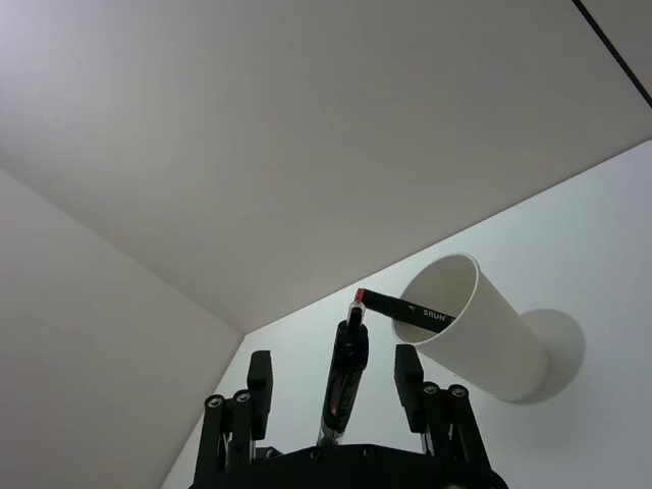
1. Checking: how far is the spot at <446, 321> from the spot at <519, 52> (centimetres)? Return JSON.
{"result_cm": 27}
2. Where along the depth axis is the spot at <446, 321>, counting from the camera (centimetres)? Return JSON.
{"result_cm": 34}
3. What's the distance from my viewpoint to the spot at <567, 142> (centimetres)? Return JSON.
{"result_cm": 44}
4. Please give distance of the spot at <175, 108> from the spot at <621, 214>. (in centimetres) Return JSON.
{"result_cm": 56}
5. Of the spot at <535, 251> and the spot at <621, 214>, which is a longer way from the camera? Return JSON.
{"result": "spot at <535, 251>"}
